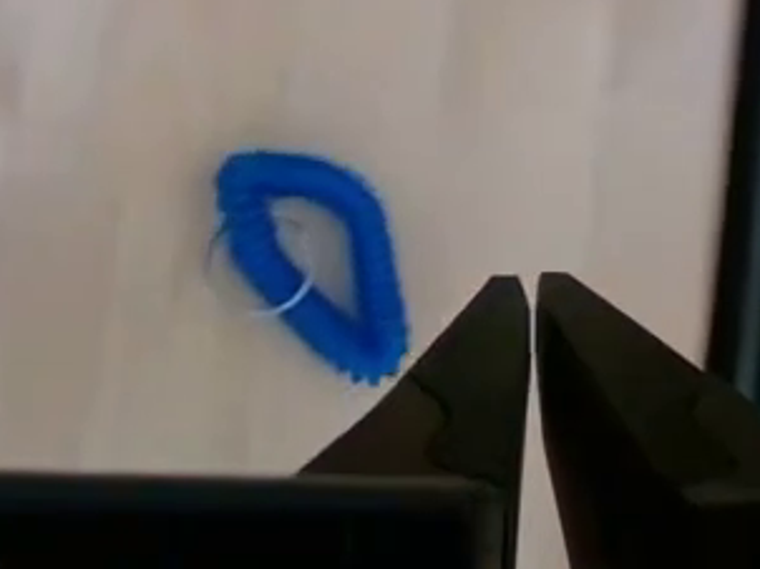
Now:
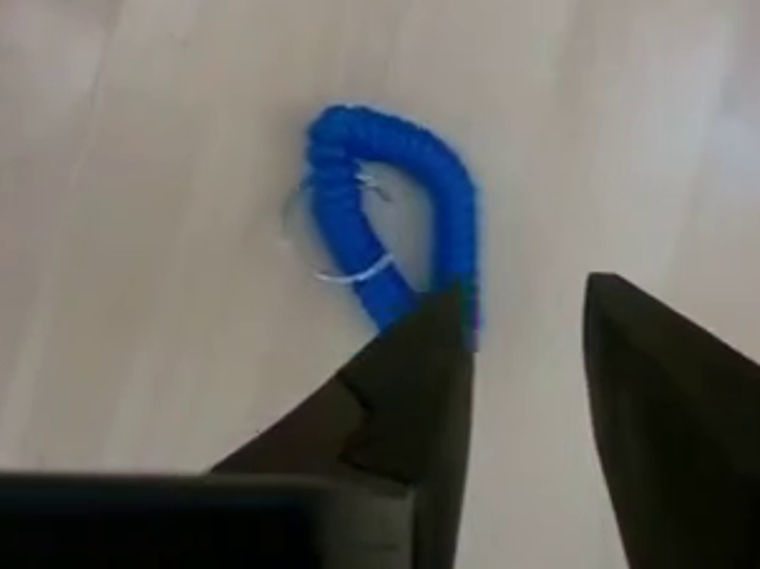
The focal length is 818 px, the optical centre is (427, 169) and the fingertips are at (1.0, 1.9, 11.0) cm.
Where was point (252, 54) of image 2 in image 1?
[150, 119]
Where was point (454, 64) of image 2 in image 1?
[344, 92]
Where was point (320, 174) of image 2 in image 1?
[234, 219]
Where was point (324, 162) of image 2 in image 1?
[235, 207]
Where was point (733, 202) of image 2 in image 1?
[636, 165]
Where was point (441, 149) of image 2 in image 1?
[344, 176]
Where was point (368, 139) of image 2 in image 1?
[272, 180]
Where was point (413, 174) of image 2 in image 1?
[322, 203]
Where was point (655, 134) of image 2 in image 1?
[550, 121]
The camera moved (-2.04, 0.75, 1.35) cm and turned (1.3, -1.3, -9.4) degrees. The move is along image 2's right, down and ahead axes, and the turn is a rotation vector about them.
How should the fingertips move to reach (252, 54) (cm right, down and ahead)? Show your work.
Match in image 1: (150, 119)
Lens distortion: small
Without the rotation = (150, 119) rotated by (-1.3, 1.3, 9.4) degrees = (181, 95)
Disparity in x = 181 - 252 = -71 px
Pixels from centre = 181 - 427 = -246 px
Depth = (focal length * move right - pixels from centre * move ahead) / disparity = (818 * (-2.04) - (-246) * 1.35) / (-71) = (-1668.72 - (-332.1)) / (-71) = -1336.62 / (-71) = 18.8 cm
Right of the camera = (x - centre x) * depth / focal length = (252 - 427) * 18.8 / 818 = -4.0 cm
Down from the camera = (y - centre y) * depth / focal length = (54 - 169) * 18.8 / 818 = -2.6 cm
From the fingertips = (right, down, depth) - fingertips = (-4.0, -2.6, 18.8) - (1.0, 1.9, 11.0) = (-5.0, -4.5, 7.8) cm
Between the fingers? no
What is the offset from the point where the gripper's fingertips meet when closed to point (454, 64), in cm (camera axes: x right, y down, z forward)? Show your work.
Match in image 1: (344, 92)
Lens distortion: small
Without the rotation = (344, 92) rotated by (-1.3, 1.3, 9.4) degrees = (375, 100)
Disparity in x = 375 - 454 = -79 px
Pixels from centre = 375 - 427 = -52 px
Depth = (focal length * move right - pixels from centre * move ahead) / disparity = (818 * (-2.04) - (-52) * 1.35) / (-79) = (-1668.72 - (-70.2)) / (-79) = -1598.52 / (-79) = 20.2 cm
Right of the camera = (x - centre x) * depth / focal length = (454 - 427) * 20.2 / 818 = 0.7 cm
Down from the camera = (y - centre y) * depth / focal length = (64 - 169) * 20.2 / 818 = -2.6 cm
From the fingertips = (right, down, depth) - fingertips = (0.7, -2.6, 20.2) - (1.0, 1.9, 11.0) = (-0.3, -4.5, 9.2) cm
Between the fingers? no
